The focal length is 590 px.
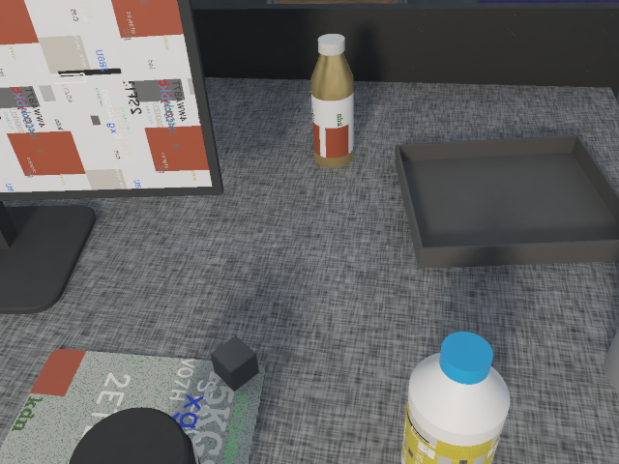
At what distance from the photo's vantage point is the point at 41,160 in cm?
55.3

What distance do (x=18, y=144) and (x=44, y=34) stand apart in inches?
4.78

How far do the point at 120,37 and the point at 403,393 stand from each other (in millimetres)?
377

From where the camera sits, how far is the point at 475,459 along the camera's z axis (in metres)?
0.388

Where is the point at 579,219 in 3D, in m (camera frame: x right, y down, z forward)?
(0.288, -0.013, 0.651)

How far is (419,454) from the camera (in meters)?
0.406

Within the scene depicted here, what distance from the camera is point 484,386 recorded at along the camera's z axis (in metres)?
0.366

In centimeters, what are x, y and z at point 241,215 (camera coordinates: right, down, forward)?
(-8.1, -2.0, 68.7)

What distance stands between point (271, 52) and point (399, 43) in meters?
0.197

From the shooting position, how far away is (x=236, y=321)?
1.852 feet

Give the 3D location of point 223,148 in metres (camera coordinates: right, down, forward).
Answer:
(-0.118, -0.115, 0.799)

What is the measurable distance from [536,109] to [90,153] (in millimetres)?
600

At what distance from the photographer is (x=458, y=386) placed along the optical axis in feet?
1.194

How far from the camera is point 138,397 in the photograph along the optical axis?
50.0 cm

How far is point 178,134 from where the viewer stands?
53.2cm

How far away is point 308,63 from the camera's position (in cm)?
91.9
